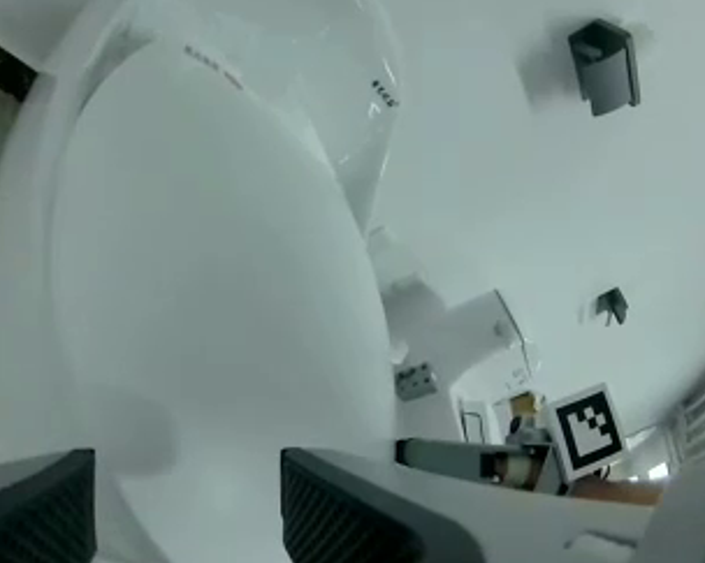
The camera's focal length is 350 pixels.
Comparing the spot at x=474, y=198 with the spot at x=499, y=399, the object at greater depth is the spot at x=499, y=399.
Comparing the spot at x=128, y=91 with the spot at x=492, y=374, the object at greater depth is the spot at x=492, y=374.
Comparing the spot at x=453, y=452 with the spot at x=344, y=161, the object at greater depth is the spot at x=344, y=161.
